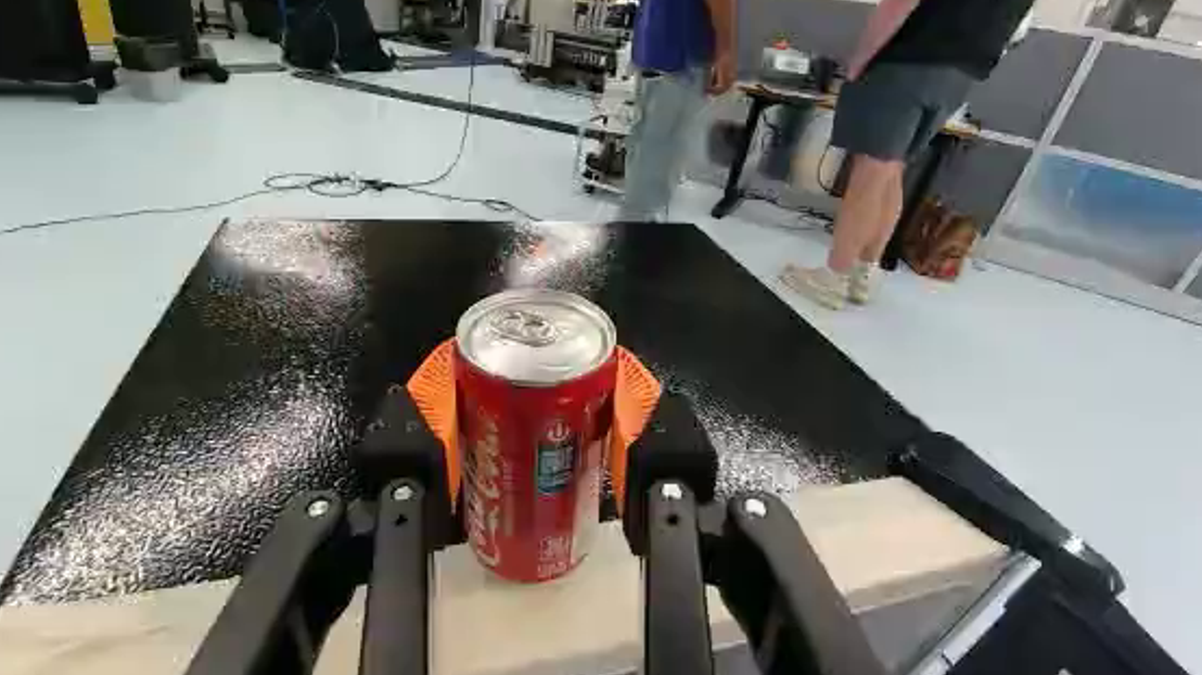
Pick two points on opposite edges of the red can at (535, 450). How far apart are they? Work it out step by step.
Actual size ≈ 10.9 cm
Opposite edges: (535, 289), (535, 580)
Size in pixels = 580 − 289 = 291 px
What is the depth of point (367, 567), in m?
0.12
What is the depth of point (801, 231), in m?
2.98
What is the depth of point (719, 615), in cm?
20.6
